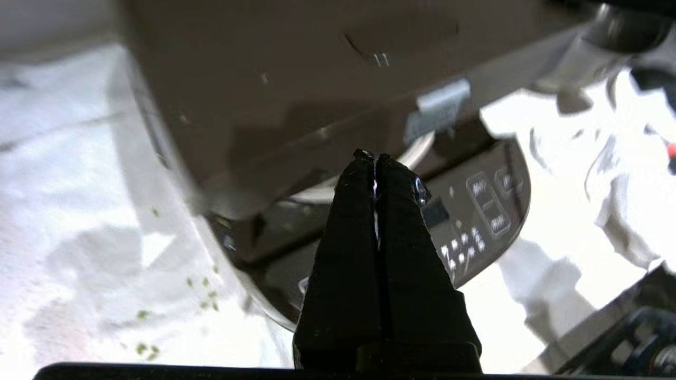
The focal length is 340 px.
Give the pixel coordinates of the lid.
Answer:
[263,105]

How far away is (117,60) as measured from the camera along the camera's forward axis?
38.7 centimetres

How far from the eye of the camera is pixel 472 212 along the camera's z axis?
0.256 meters

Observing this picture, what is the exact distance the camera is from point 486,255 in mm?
248

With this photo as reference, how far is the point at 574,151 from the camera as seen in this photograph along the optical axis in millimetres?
463

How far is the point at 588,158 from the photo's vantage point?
461mm

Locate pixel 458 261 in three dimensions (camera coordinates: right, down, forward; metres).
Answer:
(0.084, 0.046, 0.243)

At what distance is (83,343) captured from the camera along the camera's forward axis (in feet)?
1.034

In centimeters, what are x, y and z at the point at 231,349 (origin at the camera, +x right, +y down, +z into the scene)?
(-10.3, 14.8, 33.6)

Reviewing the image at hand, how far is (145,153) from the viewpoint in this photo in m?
0.373

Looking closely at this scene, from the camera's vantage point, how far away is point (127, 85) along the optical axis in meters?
0.383
